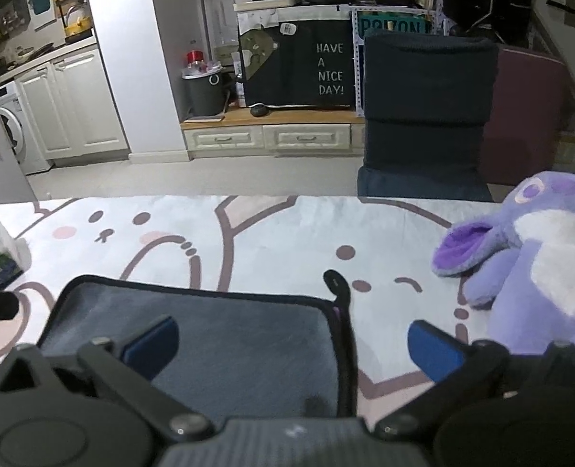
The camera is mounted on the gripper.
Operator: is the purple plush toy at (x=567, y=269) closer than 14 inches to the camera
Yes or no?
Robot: Yes
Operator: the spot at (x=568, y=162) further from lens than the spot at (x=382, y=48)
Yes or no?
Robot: Yes
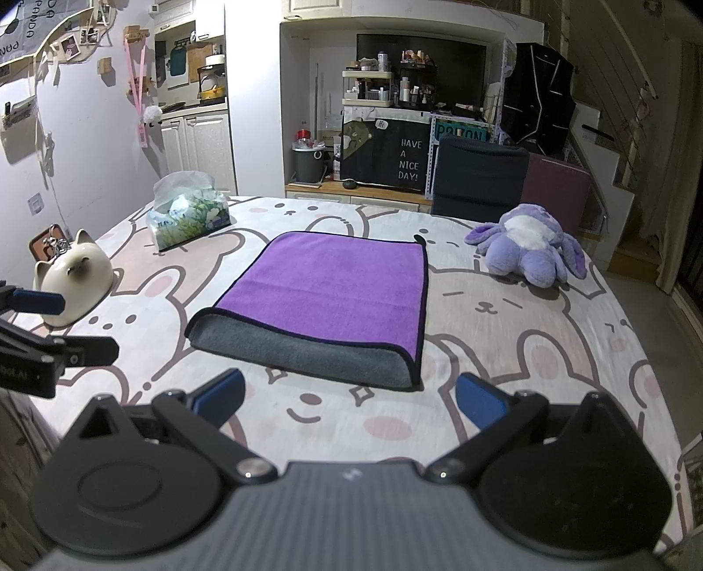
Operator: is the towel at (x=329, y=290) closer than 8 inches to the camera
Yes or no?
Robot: No
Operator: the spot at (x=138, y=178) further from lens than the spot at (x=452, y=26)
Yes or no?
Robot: No
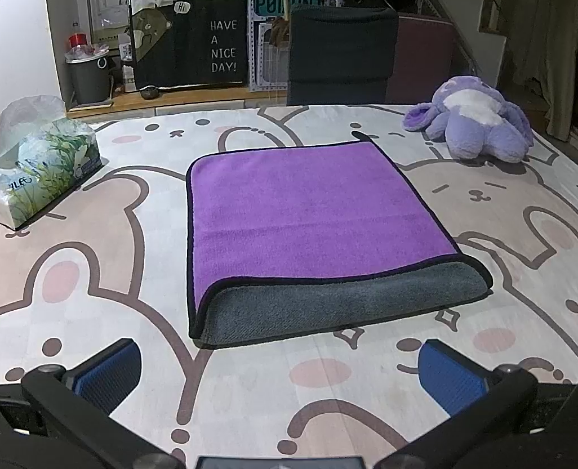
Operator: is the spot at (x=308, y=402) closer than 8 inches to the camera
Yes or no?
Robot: No
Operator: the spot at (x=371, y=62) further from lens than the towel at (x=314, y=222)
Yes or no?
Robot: Yes
